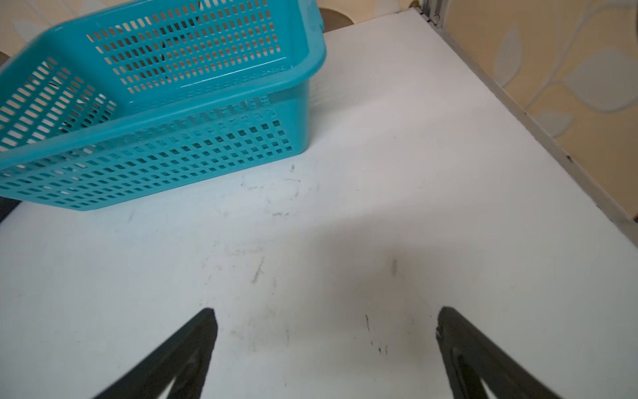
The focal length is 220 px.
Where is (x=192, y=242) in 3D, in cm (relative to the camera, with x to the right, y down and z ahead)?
(-12.8, 4.4, 21.7)

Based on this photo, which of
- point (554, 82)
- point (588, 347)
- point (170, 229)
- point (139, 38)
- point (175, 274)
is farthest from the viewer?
point (139, 38)

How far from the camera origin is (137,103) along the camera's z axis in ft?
1.183

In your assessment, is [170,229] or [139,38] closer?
[170,229]

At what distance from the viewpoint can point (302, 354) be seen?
6.25 inches

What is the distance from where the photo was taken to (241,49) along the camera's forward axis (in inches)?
13.31

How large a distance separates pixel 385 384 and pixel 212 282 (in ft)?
0.498

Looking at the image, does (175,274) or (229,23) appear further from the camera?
(229,23)

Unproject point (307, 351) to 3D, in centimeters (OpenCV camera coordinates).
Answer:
(-1.2, 10.5, 15.9)

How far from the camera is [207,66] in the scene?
13.70 inches

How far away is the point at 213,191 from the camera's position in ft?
0.805

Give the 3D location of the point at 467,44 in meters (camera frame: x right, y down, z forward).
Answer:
(0.236, -0.232, 0.369)

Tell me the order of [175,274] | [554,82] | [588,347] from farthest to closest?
[554,82], [175,274], [588,347]

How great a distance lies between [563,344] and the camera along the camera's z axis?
0.141 m

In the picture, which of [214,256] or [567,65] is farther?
[567,65]

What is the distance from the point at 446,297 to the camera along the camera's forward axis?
0.164 meters

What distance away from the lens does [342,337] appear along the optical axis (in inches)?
6.30

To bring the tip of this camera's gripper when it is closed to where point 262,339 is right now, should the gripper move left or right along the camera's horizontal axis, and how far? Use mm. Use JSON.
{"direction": "left", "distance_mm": 45}

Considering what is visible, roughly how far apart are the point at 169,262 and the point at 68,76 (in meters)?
0.292

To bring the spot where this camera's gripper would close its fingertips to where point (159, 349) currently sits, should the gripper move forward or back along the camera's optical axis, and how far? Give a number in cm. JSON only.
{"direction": "back", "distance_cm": 2.6}

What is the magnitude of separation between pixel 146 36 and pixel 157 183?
0.702ft

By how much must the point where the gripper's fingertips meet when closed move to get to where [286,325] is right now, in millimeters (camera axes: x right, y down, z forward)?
(-27, 43, 75)

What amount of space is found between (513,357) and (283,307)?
0.156 m

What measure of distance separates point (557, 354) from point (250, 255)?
8.85 inches

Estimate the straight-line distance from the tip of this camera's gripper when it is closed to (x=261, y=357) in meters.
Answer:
0.101

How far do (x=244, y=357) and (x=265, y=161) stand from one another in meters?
0.167

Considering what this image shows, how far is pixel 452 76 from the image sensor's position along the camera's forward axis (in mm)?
284
